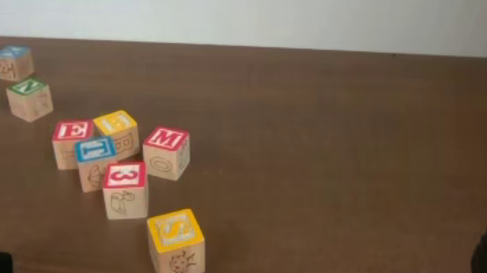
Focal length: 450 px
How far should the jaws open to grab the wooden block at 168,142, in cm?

4.0 cm

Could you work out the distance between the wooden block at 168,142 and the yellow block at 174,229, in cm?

9.8 cm

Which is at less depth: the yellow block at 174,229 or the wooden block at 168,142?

the yellow block

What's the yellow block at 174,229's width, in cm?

3.0 cm

